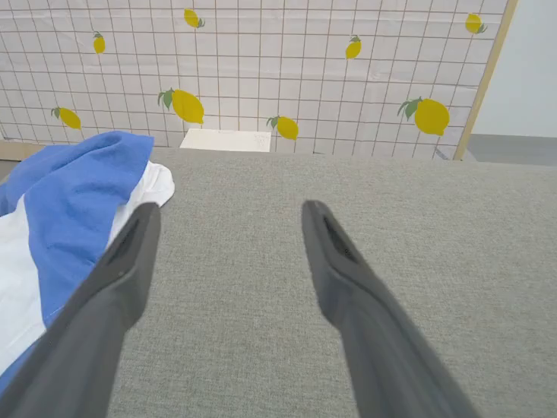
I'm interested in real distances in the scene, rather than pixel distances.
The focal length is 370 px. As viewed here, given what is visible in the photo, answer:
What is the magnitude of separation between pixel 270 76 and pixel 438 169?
560 millimetres

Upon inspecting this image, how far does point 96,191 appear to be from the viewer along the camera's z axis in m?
0.264

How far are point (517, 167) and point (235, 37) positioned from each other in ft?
2.044

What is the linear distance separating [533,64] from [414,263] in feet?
3.337

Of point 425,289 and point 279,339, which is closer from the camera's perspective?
point 279,339

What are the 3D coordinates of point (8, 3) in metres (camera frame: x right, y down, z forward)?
(-0.635, -0.490, 0.765)

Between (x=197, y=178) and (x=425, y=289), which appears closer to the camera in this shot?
(x=425, y=289)

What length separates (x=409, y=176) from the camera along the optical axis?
1.389 ft

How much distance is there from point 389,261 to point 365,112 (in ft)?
2.303

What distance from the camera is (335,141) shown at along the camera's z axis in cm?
99.5

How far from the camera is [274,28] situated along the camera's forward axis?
2.700ft

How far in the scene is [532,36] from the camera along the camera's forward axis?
1.009 m

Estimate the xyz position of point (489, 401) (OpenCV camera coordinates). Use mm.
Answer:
(116, 107, 231)

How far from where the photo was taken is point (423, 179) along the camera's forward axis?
0.419 metres

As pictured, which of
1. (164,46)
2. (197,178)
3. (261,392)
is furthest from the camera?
(164,46)

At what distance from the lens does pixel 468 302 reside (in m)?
0.284

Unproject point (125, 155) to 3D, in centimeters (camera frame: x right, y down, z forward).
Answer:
(-12.0, -4.2, 27.9)

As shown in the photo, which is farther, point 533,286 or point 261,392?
point 533,286

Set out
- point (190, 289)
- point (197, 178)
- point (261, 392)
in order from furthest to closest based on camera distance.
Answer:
point (197, 178) → point (190, 289) → point (261, 392)

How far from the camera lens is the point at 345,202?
0.373 meters

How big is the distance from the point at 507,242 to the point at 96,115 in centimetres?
95.8

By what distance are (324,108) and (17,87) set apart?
2.675 feet

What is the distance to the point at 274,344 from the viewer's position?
0.803 feet
